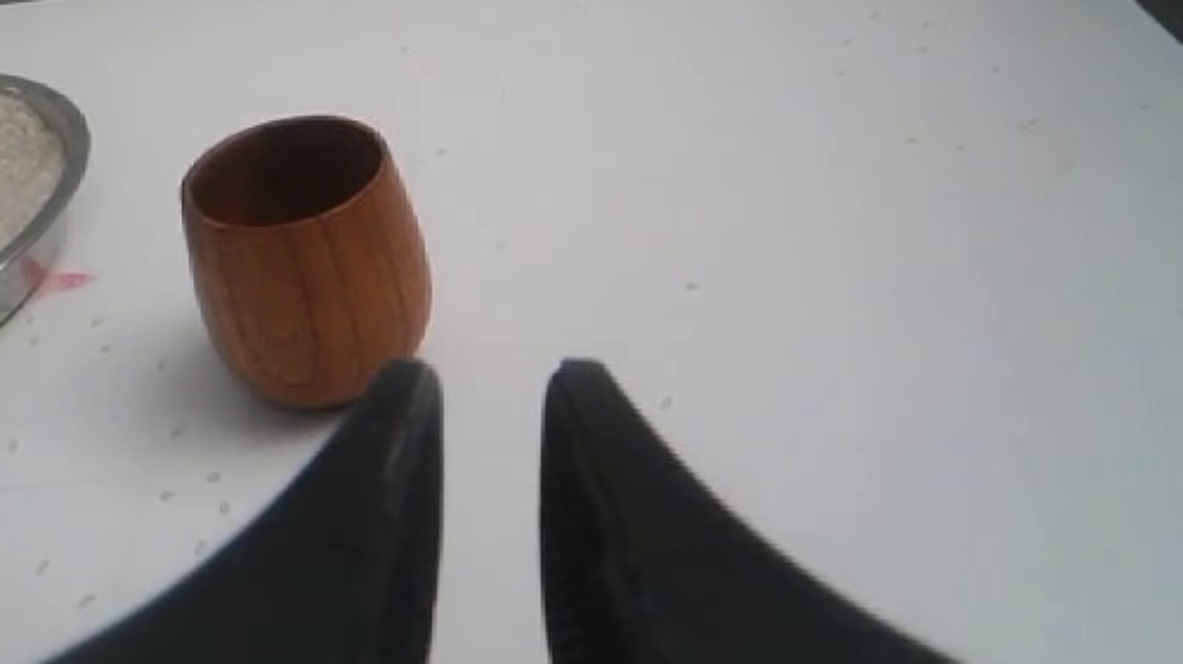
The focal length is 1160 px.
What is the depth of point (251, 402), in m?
0.393
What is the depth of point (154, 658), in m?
0.065
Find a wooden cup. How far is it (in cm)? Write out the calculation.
Location: (305, 249)
Edge pixels: (198, 290), (418, 235)
Size in pixels = √((418 − 198)² + (290 − 235)²) = 227 px
Real size ≈ 7.1 cm
Distance = focal length × real size ÷ size in pixels = 1160 × 7.1 ÷ 227 = 36.3 cm
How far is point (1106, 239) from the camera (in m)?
0.412
